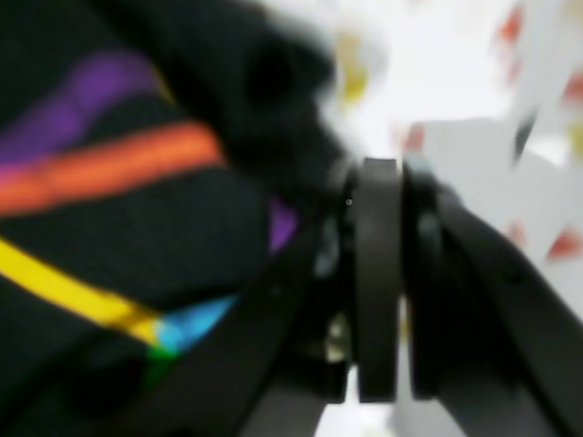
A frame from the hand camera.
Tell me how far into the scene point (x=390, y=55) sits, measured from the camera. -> 0.142 meters
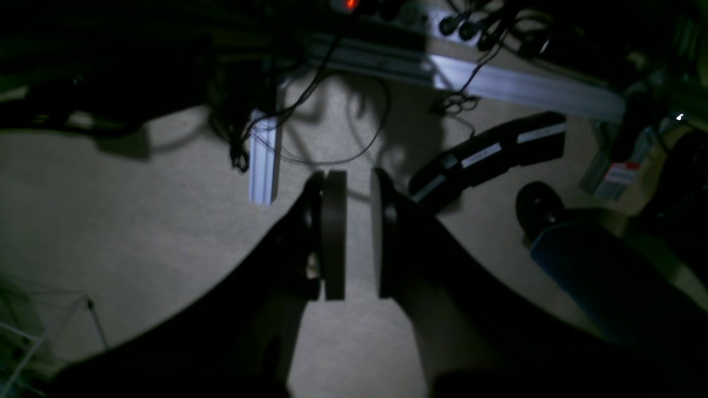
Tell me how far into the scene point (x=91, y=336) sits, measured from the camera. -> 1.158 meters
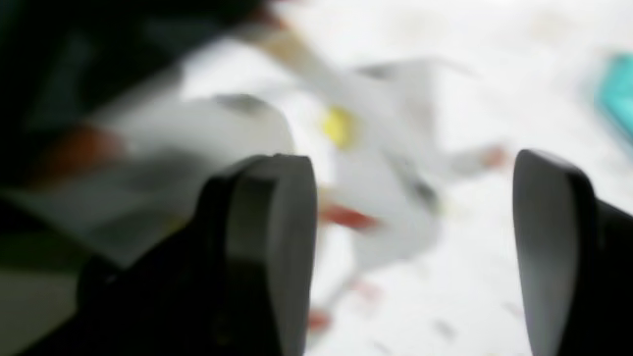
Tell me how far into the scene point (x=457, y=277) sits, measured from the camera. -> 0.197 meters
